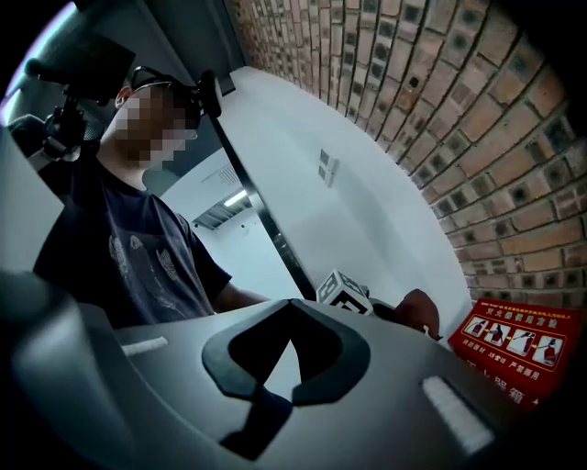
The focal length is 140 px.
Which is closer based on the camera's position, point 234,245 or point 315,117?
point 315,117

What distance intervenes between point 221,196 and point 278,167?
2.16 meters

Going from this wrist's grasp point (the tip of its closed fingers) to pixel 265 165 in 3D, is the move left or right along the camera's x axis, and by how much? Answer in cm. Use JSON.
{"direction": "left", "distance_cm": 13.5}

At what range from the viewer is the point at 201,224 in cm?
335.6

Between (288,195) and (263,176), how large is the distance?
0.18 metres

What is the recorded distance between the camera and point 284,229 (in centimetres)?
62.2

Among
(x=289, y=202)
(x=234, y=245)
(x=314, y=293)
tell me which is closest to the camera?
(x=314, y=293)

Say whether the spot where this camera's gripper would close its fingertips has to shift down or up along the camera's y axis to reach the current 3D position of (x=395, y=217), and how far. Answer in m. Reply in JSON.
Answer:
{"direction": "up", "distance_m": 0.105}

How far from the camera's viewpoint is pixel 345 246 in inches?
22.56

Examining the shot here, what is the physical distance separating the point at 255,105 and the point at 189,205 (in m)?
2.05

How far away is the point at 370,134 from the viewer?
437 millimetres

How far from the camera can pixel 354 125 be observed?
18.57 inches

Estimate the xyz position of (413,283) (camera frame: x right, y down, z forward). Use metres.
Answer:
(0.458, 0.195, 0.404)

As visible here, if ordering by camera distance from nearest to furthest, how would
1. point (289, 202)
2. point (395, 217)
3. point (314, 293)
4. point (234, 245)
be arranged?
1. point (395, 217)
2. point (314, 293)
3. point (289, 202)
4. point (234, 245)

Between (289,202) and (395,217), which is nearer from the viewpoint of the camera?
(395,217)

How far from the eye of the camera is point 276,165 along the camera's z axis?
2.263 ft

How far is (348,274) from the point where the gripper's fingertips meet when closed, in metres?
0.52

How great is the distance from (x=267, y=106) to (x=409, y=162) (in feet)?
2.94

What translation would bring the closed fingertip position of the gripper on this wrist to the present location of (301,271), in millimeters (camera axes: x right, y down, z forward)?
(46, 108, 441)

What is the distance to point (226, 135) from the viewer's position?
80.9 centimetres

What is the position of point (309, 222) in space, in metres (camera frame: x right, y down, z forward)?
(0.080, -0.040, 0.615)

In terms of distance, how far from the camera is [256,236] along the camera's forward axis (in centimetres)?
356.9

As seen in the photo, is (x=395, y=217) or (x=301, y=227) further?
(x=301, y=227)

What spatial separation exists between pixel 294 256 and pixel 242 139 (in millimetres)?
798

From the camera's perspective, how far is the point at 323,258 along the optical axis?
0.58 metres

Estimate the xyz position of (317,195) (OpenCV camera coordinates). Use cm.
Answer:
(12.2, -16.7, 63.1)

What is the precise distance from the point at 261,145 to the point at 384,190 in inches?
27.37
